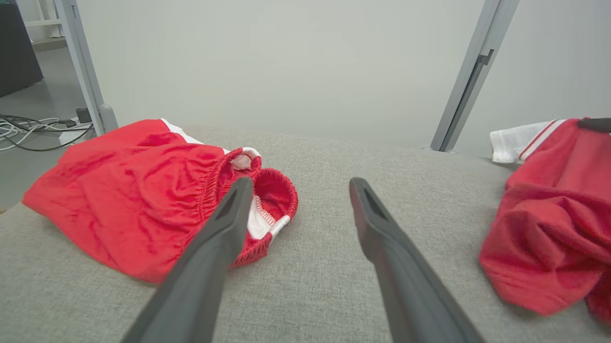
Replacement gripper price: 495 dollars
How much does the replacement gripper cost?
495 dollars

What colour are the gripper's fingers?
The gripper's fingers are dark grey.

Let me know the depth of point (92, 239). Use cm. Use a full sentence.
From the look of it, point (92, 239) is 19 cm from the camera.

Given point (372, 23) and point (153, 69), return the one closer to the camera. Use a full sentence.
Between point (372, 23) and point (153, 69), the lens is nearest to point (372, 23).

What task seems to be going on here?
Handling or folding clothes

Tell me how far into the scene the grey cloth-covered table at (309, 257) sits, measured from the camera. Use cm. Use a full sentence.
From the look of it, the grey cloth-covered table at (309, 257) is 20 cm from the camera.

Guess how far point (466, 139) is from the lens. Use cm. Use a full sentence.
The camera is separated from point (466, 139) by 67 cm.

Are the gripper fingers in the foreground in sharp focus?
No, the gripper fingers look blurry.

